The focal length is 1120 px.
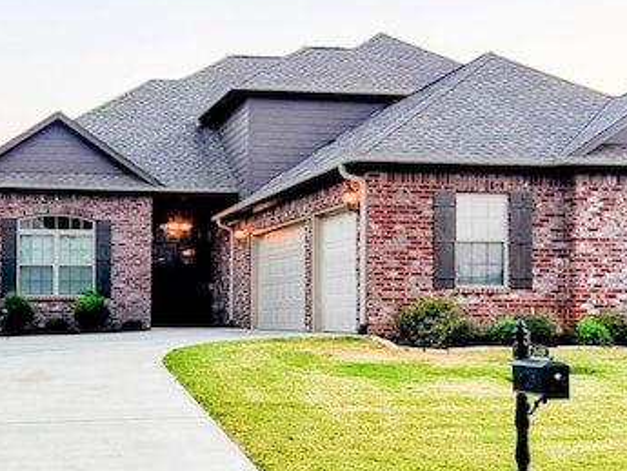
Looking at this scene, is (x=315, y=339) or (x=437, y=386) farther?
(x=315, y=339)

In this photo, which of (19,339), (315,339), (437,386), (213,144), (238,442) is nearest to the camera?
(238,442)

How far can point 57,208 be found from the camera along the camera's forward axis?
25.5 metres

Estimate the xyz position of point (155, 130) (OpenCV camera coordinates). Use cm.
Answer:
(-428, -286, 3017)

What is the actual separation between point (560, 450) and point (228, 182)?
18353 mm

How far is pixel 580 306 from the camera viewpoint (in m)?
19.5

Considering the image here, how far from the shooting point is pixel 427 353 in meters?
16.6

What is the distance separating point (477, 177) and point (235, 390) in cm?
812

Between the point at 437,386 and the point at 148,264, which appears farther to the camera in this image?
the point at 148,264

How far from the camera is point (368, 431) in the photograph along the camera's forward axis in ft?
34.6

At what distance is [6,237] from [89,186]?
2222mm

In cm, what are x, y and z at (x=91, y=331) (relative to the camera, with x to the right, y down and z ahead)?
(-500, 217, 2495)

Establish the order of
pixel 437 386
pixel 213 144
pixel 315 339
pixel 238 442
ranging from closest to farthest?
pixel 238 442 → pixel 437 386 → pixel 315 339 → pixel 213 144

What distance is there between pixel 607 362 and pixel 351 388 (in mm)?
4265

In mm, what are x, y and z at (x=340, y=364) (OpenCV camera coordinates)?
(357, 1700, 14723)

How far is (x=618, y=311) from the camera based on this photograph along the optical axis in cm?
1963

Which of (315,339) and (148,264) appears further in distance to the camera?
(148,264)

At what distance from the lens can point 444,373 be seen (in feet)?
46.5

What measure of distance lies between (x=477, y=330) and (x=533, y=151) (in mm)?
3290

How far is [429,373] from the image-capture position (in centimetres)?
1410

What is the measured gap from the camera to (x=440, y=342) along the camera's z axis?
1771cm

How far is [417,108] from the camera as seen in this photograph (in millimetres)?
20940

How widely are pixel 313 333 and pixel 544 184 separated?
4899mm
